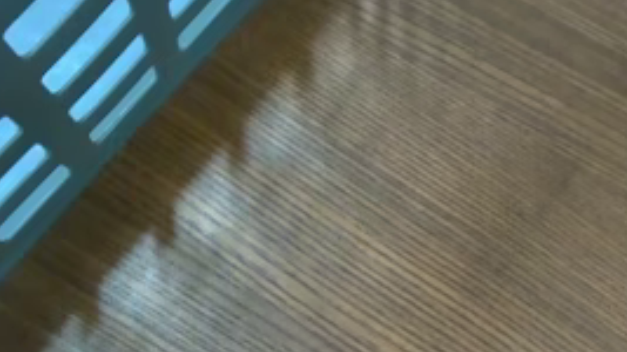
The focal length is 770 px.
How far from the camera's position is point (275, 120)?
27.6cm

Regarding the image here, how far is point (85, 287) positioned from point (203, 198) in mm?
49

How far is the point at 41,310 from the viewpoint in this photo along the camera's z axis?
0.26 meters

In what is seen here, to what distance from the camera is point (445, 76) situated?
0.915 feet

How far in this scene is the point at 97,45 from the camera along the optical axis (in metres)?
0.19

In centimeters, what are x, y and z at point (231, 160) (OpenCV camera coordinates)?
(-2.8, -0.5, 27.2)

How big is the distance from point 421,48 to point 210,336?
0.13m

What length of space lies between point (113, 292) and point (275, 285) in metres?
0.05

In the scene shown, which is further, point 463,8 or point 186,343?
point 463,8

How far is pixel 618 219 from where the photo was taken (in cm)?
26.1

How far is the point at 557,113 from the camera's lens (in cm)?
27.3

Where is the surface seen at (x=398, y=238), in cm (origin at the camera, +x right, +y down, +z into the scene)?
(3.0, 2.2, 26.2)

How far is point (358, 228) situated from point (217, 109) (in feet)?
0.21

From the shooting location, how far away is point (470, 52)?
0.922 ft

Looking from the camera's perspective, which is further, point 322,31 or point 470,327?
point 322,31

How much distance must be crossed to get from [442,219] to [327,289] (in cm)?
4.7

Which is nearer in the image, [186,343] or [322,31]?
[186,343]

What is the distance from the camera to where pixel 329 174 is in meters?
0.27

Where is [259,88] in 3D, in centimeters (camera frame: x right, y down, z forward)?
(-1.8, -3.1, 28.0)

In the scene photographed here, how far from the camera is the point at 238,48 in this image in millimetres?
285

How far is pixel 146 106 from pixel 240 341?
8.1 centimetres
